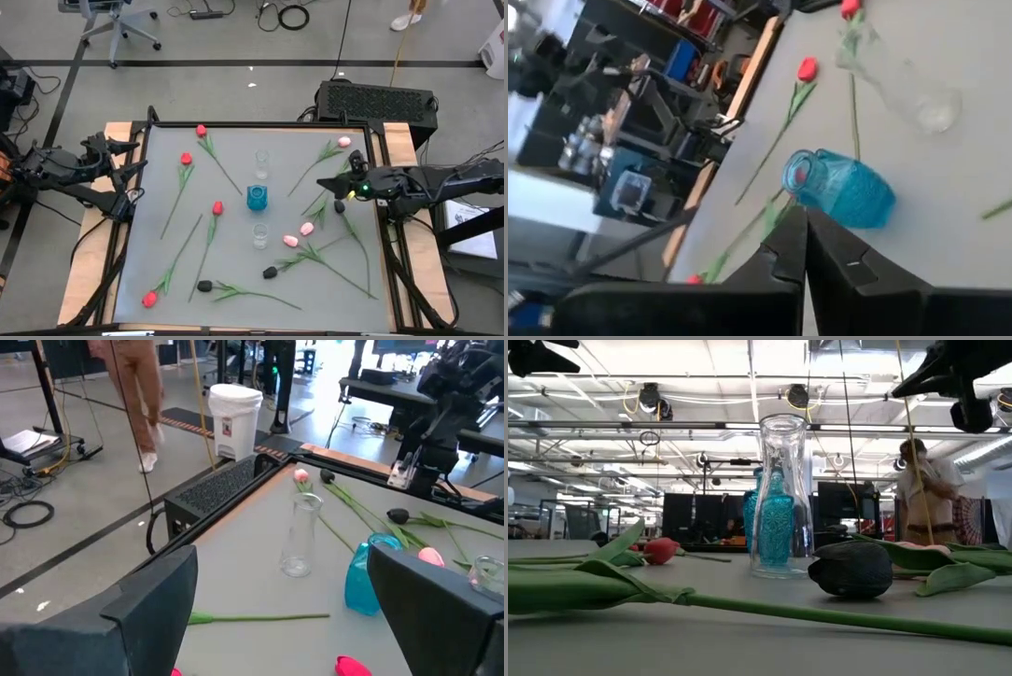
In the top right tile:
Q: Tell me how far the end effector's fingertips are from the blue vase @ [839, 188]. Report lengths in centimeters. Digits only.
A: 19.7
